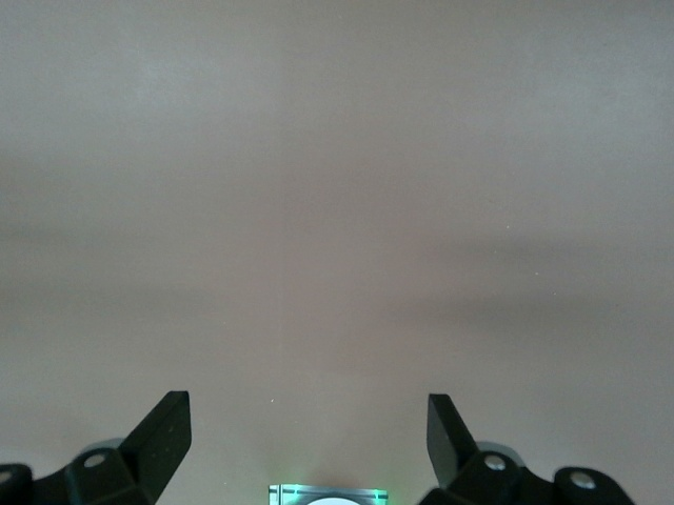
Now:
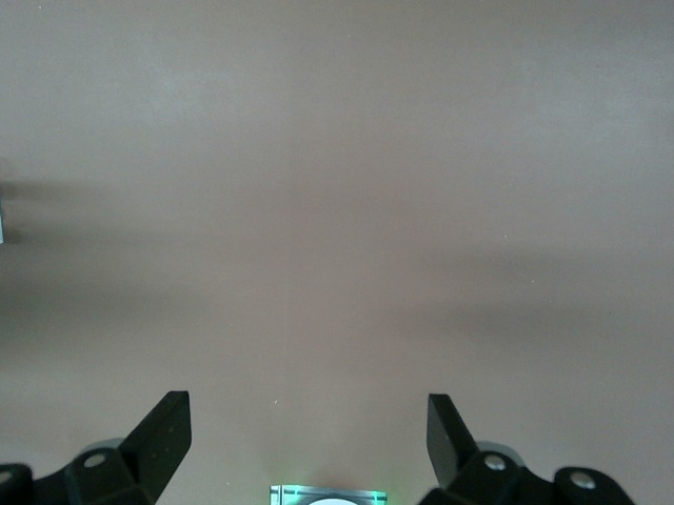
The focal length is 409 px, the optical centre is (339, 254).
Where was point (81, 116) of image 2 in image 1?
[62, 107]
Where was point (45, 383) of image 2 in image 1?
[36, 384]
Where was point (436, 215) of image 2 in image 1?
[435, 205]
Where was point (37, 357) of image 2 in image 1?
[26, 358]
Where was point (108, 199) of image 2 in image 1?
[93, 194]
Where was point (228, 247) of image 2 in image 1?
[218, 242]
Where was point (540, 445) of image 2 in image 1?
[545, 441]
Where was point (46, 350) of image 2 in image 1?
[35, 351]
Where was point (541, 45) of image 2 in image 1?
[545, 24]
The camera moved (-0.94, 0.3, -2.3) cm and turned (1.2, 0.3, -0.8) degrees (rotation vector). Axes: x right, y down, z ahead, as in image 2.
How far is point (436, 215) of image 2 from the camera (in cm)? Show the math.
Same point in image 1: (435, 205)
Lens distortion: small
Corrected for the turn = (435, 205) rotated by (-1.2, -0.3, 0.8) degrees = (433, 215)
Parallax in x = 433 − 436 = -3 px, too small to triangulate
Depth by eye ≈ 56.5 cm
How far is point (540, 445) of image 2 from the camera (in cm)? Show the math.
Same point in image 1: (545, 441)
Lens distortion: small
Corrected for the turn = (545, 441) rotated by (-1.2, -0.3, 0.8) degrees = (542, 454)
Parallax in y = 454 − 445 = 9 px, too small to triangulate
Depth by eye ≈ 64.9 cm
